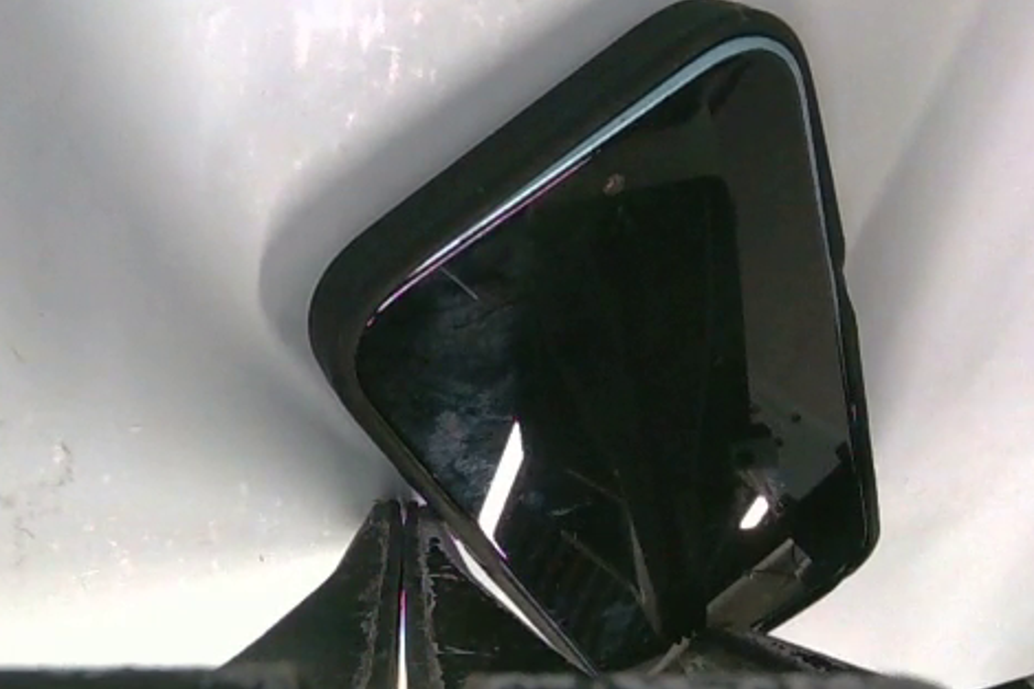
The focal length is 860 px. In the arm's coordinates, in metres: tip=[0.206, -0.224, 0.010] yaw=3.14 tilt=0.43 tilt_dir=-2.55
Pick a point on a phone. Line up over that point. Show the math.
Phone: at (590, 337)
Spot straight below the gripper: (399, 508)
Error right in the picture ≈ 0.026 m
Error up in the picture ≈ 0.037 m
Picture right, in the arm's axes = (cos(yaw), sin(yaw)) = (cos(3.14), sin(3.14)) = (-1.000, 0.002)
Picture up, in the arm's axes = (-sin(yaw), cos(yaw)) = (-0.002, -1.000)
Move = error right × picture right + error up × picture up = 0.026 × (-1.000, 0.002) + 0.037 × (-0.002, -1.000) = (-0.026, -0.037) m
Goal = tip + move = (0.206, -0.224) + (-0.026, -0.037) = (0.180, -0.261) m
Distance to move = √((-0.026)² + (-0.037)²) = 0.045 m
Lined up to begin with (within 0.02 m)? 0.045 ≥ 0.02, so no
